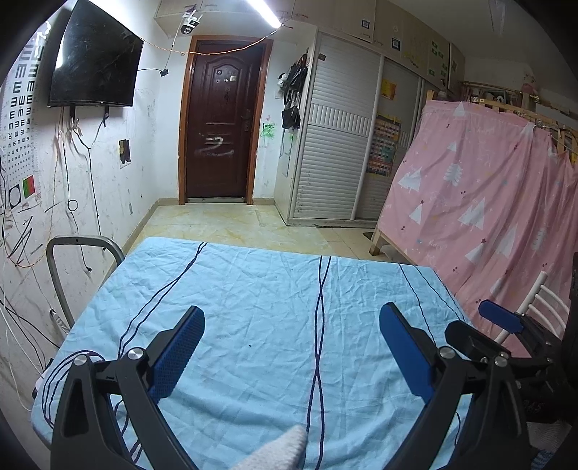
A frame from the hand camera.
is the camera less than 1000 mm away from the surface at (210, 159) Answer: no
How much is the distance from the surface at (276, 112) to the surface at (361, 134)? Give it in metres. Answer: Approximately 0.963 m.
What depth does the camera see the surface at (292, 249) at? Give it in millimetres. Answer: The camera is 1866 mm from the surface at (292, 249).
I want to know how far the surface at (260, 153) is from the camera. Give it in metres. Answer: Depth: 2.380 m.
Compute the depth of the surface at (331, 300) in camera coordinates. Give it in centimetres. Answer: Depth: 29.7 cm.
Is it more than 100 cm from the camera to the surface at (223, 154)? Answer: yes
